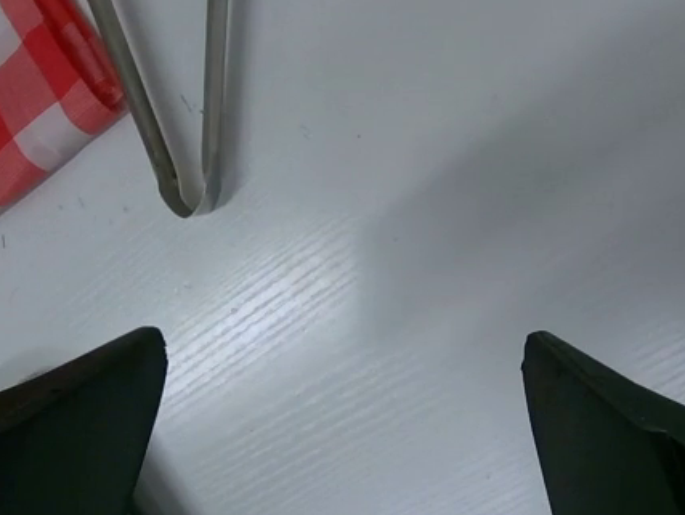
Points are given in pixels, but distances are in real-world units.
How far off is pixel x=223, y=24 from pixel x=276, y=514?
distance from pixel x=276, y=514 to pixel x=223, y=24 is roughly 228 mm
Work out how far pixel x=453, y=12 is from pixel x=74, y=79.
Pixel x=74, y=79 lies at a distance from pixel x=453, y=12 of about 167 mm.
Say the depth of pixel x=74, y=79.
The camera's distance to pixel x=74, y=79 comes out to 279 mm.
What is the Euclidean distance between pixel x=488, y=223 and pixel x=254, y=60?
distance from pixel x=488, y=223 to pixel x=254, y=60 is roughly 126 mm
